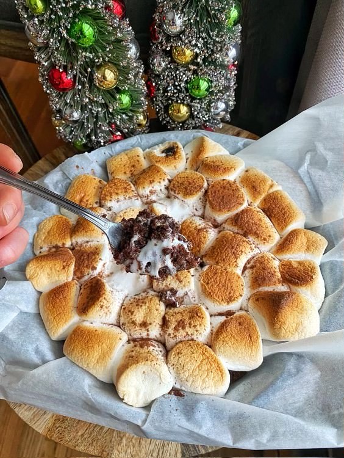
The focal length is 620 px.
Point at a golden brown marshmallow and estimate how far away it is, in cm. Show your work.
Pixel: (96, 348)
Opposite edges: (69, 334), (117, 359)
Span in the image = sqrt((117 - 69)^2 + (359 - 334)^2) = 54 px
Physical span: about 3.3 cm
Distance from the camera = focal length * physical span / span in the image = 620 * 3.3 / 54 = 37.9 cm
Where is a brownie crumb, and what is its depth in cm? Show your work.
Pixel: (158, 255)
Opposite edges: (122, 235), (199, 261)
Span in the image = sqrt((199 - 122)^2 + (261 - 235)^2) = 81 px
Physical span: about 5.1 cm
Distance from the camera = focal length * physical span / span in the image = 620 * 5.1 / 81 = 39.0 cm
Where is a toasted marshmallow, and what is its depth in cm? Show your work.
Pixel: (283, 315)
Opposite edges: (248, 305), (319, 325)
Span in the image = sqrt((319 - 248)^2 + (325 - 305)^2) = 74 px
Physical span: about 4.5 cm
Distance from the camera = focal length * physical span / span in the image = 620 * 4.5 / 74 = 37.7 cm
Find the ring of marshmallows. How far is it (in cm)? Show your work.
Pixel: (207, 295)
Opposite edges: (41, 305), (324, 239)
Span in the image = sqrt((324 - 41)^2 + (305 - 239)^2) = 291 px
Physical span: about 18.6 cm
Distance from the camera = focal length * physical span / span in the image = 620 * 18.6 / 291 = 39.6 cm
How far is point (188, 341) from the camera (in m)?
0.375
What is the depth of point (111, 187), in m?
0.433
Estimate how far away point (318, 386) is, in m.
0.355
